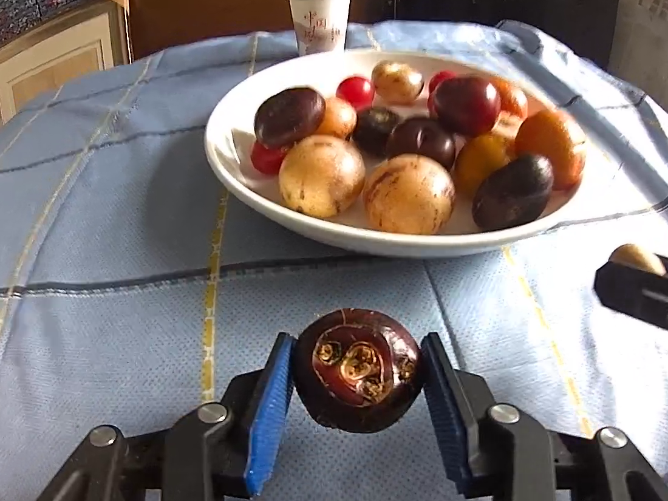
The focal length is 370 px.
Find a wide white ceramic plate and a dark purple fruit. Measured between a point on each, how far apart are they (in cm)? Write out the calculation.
Wide white ceramic plate: pixel (229, 137), depth: about 22.6 cm
Dark purple fruit: pixel (357, 381), depth: about 10.1 cm
Offset in the image plane: about 13.9 cm
Depth offset = 22.6 - 10.1 = 12.5 cm
Straight-line distance = sqrt(offset in the image plane^2 + depth offset^2) = sqrt(13.9^2 + 12.5^2) = 18.7 cm
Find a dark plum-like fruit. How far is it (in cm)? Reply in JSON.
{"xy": [512, 198], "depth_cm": 16.3}
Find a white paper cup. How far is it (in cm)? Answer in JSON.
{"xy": [320, 8], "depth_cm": 33.7}
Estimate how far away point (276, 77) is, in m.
0.28
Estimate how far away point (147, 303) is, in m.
0.17
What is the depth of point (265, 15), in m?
0.99
